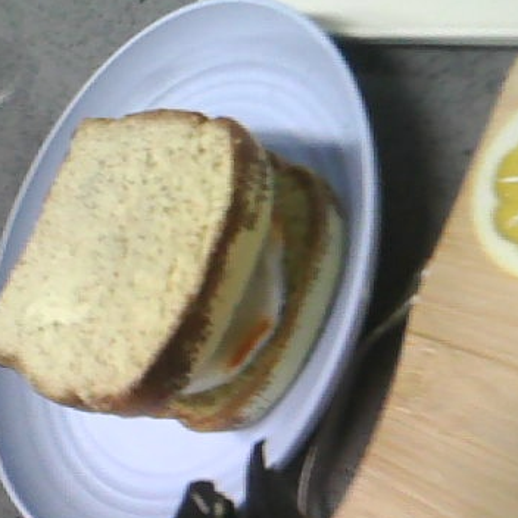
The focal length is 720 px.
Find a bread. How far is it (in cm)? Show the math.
Position in the image: (130, 275)
Opposite edges: (68, 405), (204, 116)
Span in the image = sqrt((204 - 68)**2 + (405 - 116)**2) = 319 px
Actual span ~ 10.4 cm
Distance from the camera = focal length * actual span / span in the image = 720 * 10.4 / 319 = 23.5 cm
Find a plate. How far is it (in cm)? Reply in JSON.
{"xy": [100, 481], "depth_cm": 31.4}
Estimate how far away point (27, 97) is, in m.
0.443
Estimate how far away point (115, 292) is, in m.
0.238
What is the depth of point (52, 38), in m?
0.437
